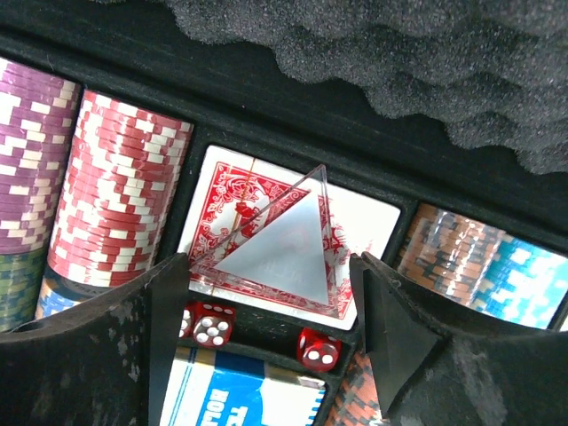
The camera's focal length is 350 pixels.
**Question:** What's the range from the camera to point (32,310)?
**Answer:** About 14.6 cm.

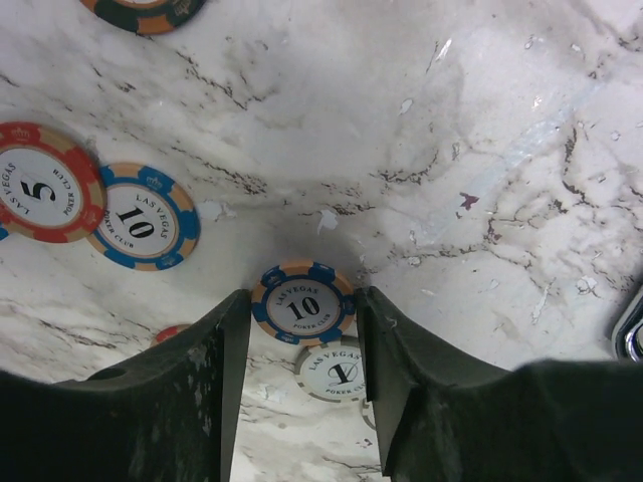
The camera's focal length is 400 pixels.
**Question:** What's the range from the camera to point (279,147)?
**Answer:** About 12.0 cm.

